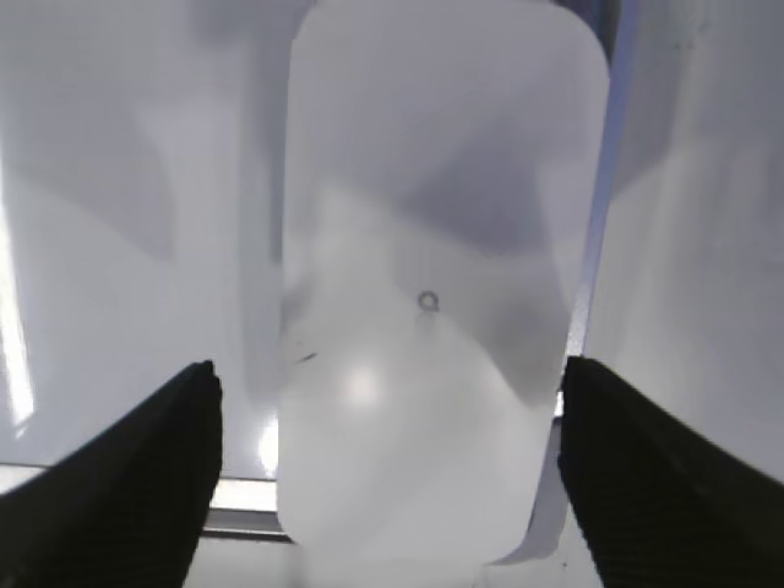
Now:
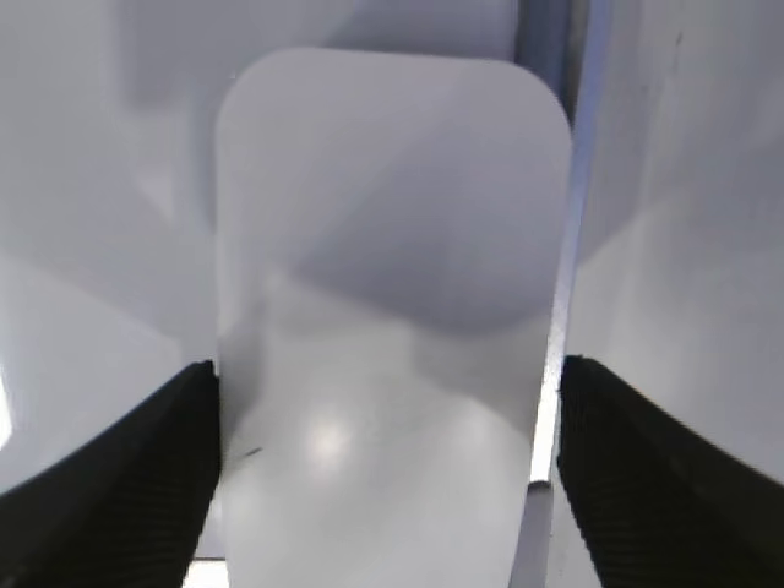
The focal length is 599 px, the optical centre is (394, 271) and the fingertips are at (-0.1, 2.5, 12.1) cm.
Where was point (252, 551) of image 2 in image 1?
[296, 470]
